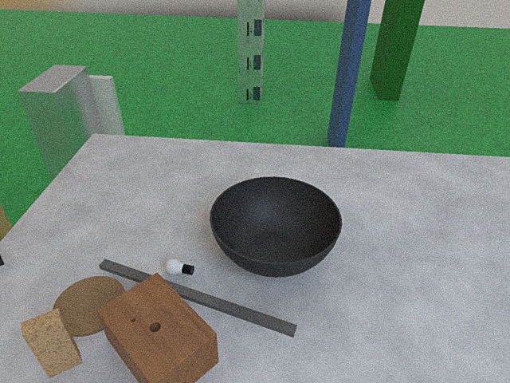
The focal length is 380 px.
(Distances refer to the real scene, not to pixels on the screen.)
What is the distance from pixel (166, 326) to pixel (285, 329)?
around 0.15 m
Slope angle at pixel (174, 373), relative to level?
around 89 deg
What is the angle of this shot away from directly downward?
around 52 deg
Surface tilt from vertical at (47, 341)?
around 0 deg
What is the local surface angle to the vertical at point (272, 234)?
around 88 deg
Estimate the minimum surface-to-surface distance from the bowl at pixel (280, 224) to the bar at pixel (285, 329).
around 0.04 m
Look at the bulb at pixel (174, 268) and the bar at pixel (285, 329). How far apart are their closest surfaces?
around 0.01 m
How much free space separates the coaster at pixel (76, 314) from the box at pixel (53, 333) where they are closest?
around 0.02 m
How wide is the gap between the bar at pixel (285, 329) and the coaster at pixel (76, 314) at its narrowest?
around 0.01 m
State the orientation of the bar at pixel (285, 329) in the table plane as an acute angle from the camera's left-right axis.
around 21 deg
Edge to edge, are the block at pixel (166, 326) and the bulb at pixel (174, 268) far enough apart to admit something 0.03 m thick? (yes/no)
yes
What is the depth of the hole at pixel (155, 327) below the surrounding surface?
around 0.01 m
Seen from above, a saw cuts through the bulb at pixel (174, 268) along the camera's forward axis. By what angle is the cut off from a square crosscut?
around 12 deg
